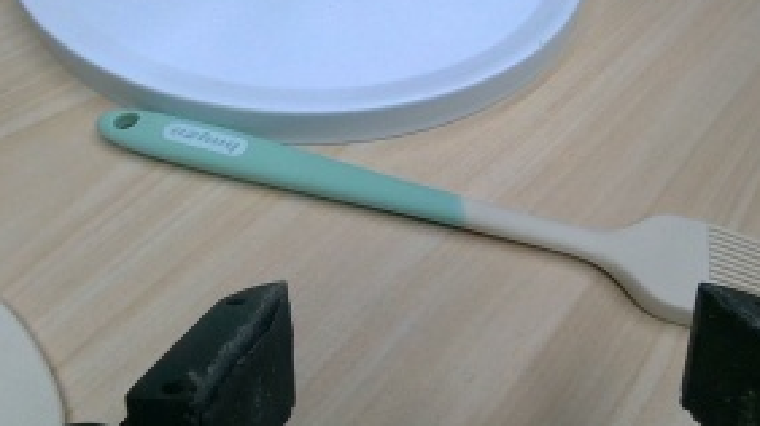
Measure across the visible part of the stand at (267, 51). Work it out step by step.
True span: about 15.9 cm
Endpoints: (55, 51), (556, 51)
Span in the image = 556 - 55 = 501 px
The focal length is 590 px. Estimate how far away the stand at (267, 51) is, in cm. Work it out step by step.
Depth = focal length * true span / span in the image = 590 * 15.9 / 501 = 18.7 cm
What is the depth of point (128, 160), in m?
0.167
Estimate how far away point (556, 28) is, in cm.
20.0
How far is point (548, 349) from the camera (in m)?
0.149
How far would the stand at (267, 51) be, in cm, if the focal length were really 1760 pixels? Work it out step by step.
Depth = focal length * true span / span in the image = 1760 * 15.9 / 501 = 55.9 cm
